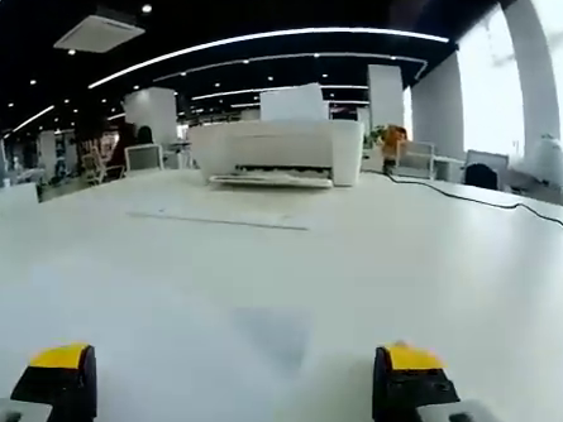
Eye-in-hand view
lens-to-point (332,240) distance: 0.28 metres.
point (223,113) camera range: 5.56 metres.
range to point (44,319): 0.12 metres.
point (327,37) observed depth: 4.03 metres.
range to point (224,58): 4.80 metres.
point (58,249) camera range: 0.23 metres.
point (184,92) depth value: 5.41 metres.
